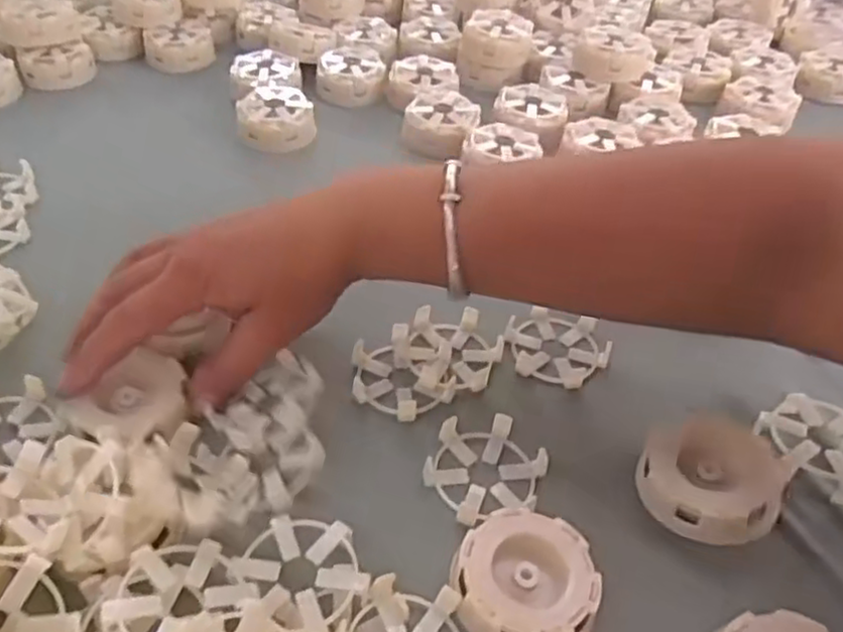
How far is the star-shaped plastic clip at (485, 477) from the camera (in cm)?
35.5
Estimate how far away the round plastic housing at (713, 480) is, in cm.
34.6
